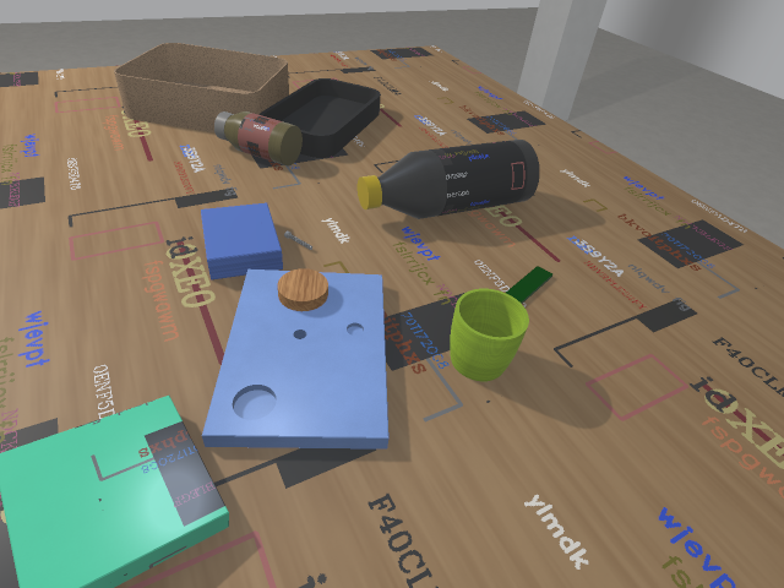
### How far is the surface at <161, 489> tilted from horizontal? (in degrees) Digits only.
8

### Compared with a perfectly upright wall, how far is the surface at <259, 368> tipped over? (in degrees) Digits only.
90

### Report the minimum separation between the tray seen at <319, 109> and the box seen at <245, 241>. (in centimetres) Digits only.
13.9

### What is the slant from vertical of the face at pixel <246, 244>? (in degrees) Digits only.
90

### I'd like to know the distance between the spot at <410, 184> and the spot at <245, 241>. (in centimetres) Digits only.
15.5

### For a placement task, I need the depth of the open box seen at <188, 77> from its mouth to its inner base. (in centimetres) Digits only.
5.0

